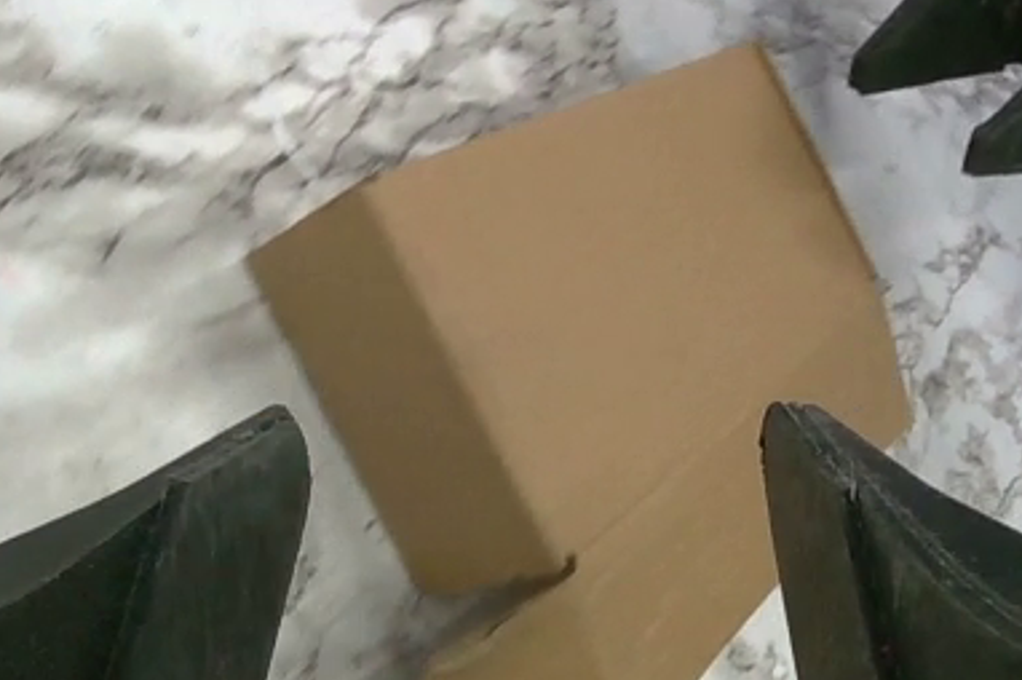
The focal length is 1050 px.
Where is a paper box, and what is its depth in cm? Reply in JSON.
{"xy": [603, 365], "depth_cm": 24.5}
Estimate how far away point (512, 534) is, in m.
0.223
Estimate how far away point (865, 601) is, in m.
0.100
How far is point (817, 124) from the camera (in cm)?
46.6
